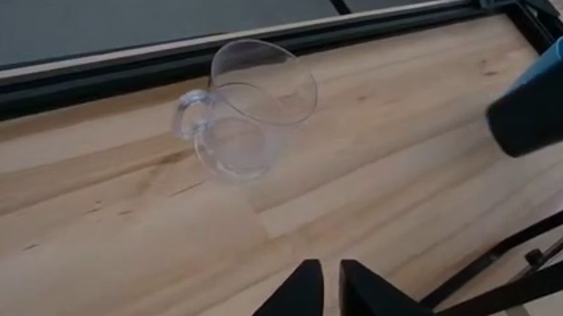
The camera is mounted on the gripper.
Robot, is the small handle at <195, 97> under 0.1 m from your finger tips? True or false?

False.

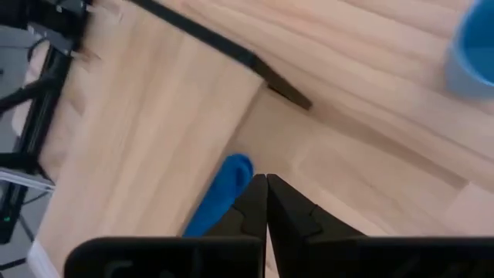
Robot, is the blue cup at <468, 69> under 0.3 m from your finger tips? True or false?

True.

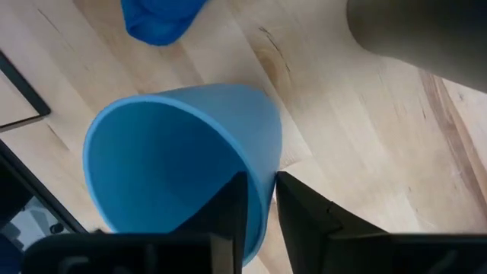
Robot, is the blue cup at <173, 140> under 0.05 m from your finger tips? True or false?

False.

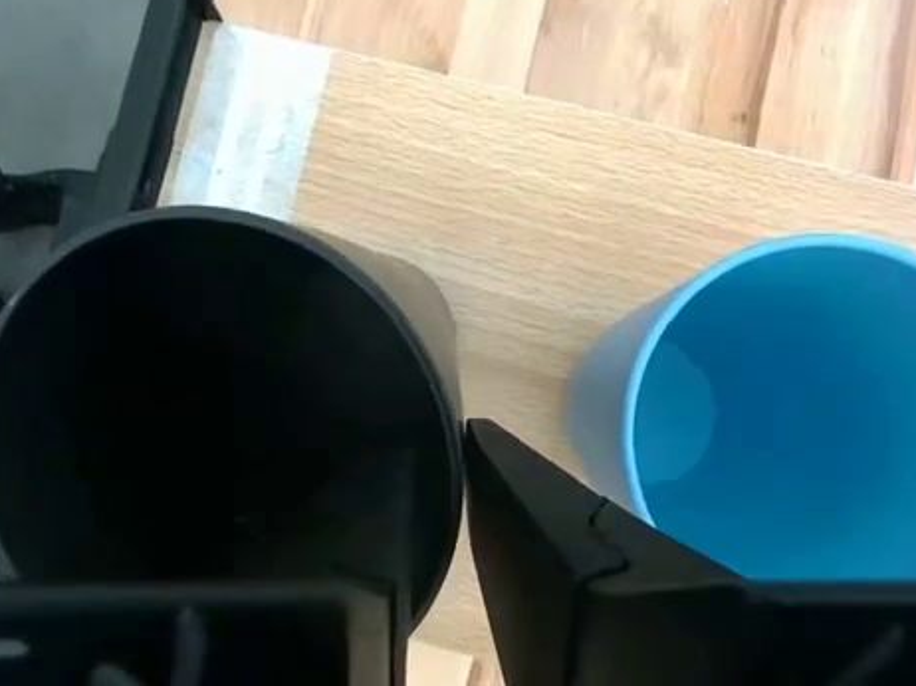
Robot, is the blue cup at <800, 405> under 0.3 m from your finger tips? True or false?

True.

